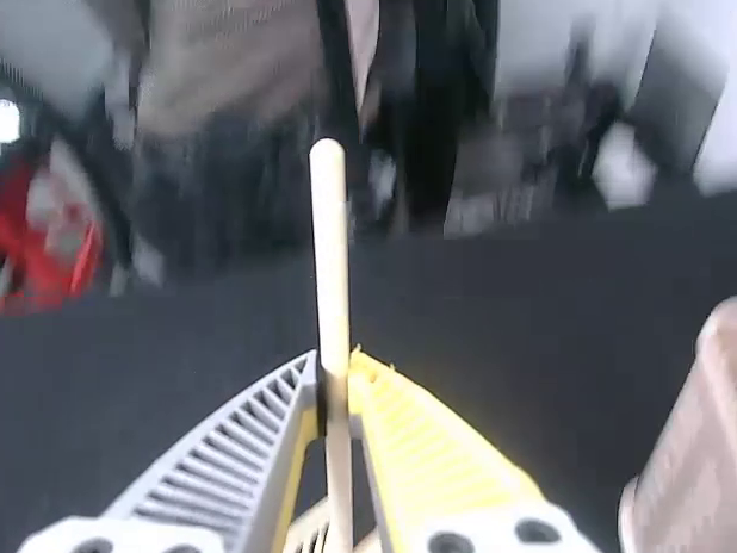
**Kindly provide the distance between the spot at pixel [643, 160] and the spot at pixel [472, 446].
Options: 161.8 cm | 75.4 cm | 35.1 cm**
161.8 cm

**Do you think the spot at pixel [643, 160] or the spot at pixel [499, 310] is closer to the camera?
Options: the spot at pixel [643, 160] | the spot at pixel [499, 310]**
the spot at pixel [499, 310]

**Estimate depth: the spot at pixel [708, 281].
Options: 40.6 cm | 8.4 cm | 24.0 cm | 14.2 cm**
40.6 cm

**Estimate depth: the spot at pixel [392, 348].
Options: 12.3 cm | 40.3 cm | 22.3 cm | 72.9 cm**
40.3 cm

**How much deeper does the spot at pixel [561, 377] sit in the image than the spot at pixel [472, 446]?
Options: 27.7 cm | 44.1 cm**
27.7 cm

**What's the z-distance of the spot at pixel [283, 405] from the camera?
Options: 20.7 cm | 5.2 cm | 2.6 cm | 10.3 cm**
10.3 cm

